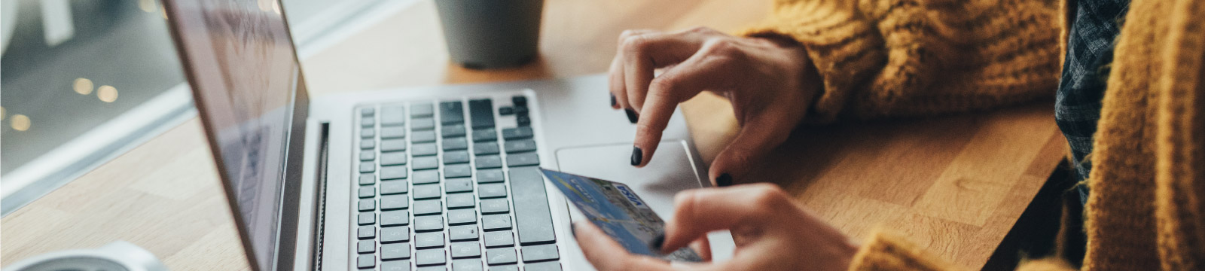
| the blue credit card near 617,214 end-to-end length | 0.084 meters |
| d(the laptop trackpad near 645,178, the keyboard key near 530,208) | 0.072 meters |
| farther item, the laptop trackpad near 645,178 vs the blue credit card near 617,214 | The laptop trackpad |
| depth reading for the keyboard key near 530,208 | 0.465 meters |
